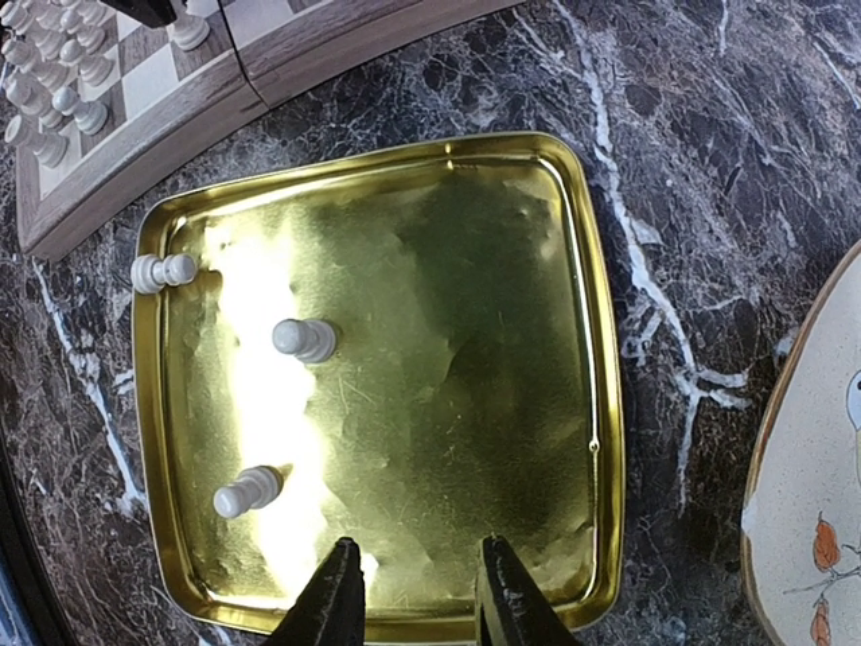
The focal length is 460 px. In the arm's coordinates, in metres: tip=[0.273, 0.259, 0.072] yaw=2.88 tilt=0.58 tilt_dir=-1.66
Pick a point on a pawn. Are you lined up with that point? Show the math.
Pawn: pixel (154, 272)
Spot straight below the gripper: (440, 496)
Offset right in the picture ≈ -0.111 m
Offset up in the picture ≈ 0.081 m
Picture right, in the arm's axes = (cos(yaw), sin(yaw)) = (cos(2.88), sin(2.88)) = (-0.966, 0.259)
Picture up, in the arm's axes = (-sin(yaw), cos(yaw)) = (-0.259, -0.966)
Move = offset right × picture right + offset up × picture up = -0.111 × (-0.966, 0.259) + 0.081 × (-0.259, -0.966) = (0.086, -0.107) m
Target = tip + move = (0.273, 0.259) + (0.086, -0.107) = (0.359, 0.152) m
Distance to move = √(0.086² + (-0.107)²) = 0.137 m
Lined up (within 0.02 m)? 0.137 ≥ 0.02, so no
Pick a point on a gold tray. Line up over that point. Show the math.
Gold tray: pixel (459, 420)
Spot straight below the gripper: (440, 496)
Offset right in the picture ≈ 0.006 m
Offset up in the picture ≈ 0.028 m
Picture right, in the arm's axes = (cos(yaw), sin(yaw)) = (cos(2.88), sin(2.88)) = (-0.966, 0.259)
Picture up, in the arm's axes = (-sin(yaw), cos(yaw)) = (-0.259, -0.966)
Move = offset right × picture right + offset up × picture up = 0.006 × (-0.966, 0.259) + 0.028 × (-0.259, -0.966) = (-0.013, -0.025) m
Target = tip + move = (0.273, 0.259) + (-0.013, -0.025) = (0.260, 0.234) m
Distance to move = √((-0.013)² + (-0.025)²) = 0.028 m
Lined up to begin with (within 0.02 m)? 0.028 ≥ 0.02, so no
